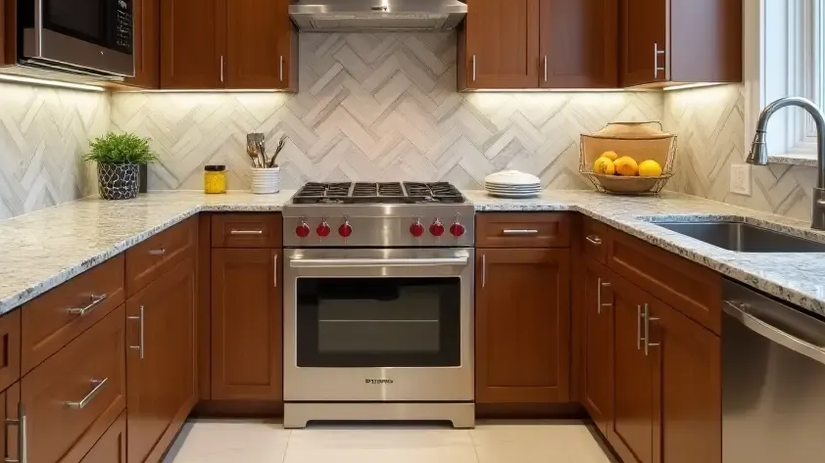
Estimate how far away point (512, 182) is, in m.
2.945
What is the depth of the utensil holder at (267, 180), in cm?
312.7
